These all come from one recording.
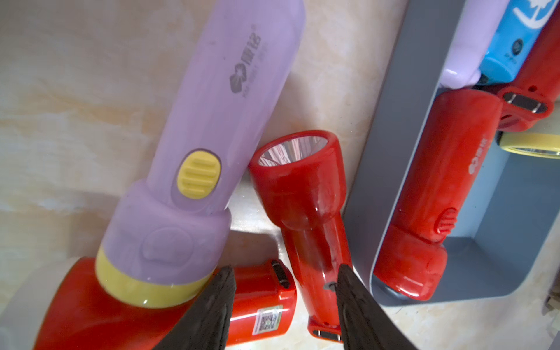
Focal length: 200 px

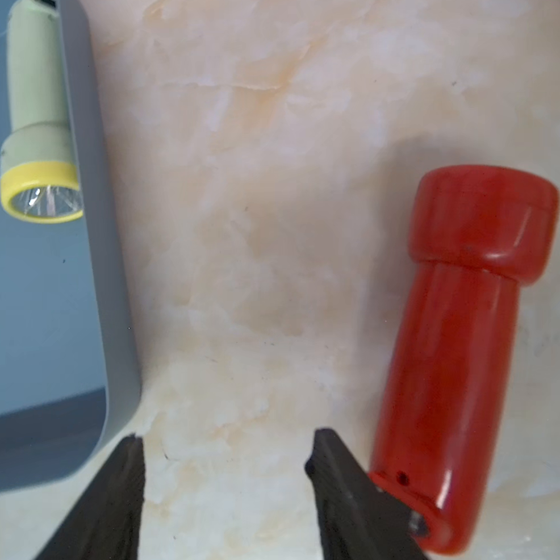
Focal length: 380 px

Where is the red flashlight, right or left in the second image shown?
right
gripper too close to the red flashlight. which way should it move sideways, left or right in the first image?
left
